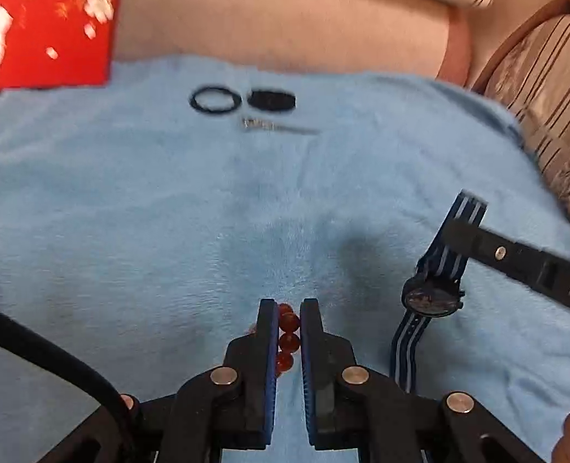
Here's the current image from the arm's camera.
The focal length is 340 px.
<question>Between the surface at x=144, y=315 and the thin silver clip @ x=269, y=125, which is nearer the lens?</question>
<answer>That's the surface at x=144, y=315.</answer>
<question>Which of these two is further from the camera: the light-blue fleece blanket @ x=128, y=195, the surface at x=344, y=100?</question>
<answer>It would be the surface at x=344, y=100.</answer>
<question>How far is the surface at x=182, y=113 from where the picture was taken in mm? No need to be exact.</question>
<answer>The depth is 334mm.</answer>
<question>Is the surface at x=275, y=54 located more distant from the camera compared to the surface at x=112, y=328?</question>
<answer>yes</answer>
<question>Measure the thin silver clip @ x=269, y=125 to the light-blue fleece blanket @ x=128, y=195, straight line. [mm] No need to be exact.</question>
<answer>Approximately 170mm.</answer>
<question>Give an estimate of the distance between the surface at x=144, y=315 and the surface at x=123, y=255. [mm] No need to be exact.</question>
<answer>Around 48mm, point to point.</answer>
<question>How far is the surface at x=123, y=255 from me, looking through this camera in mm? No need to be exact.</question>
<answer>That's 223mm.</answer>
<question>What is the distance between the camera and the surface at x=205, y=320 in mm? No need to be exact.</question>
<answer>215mm, roughly.</answer>
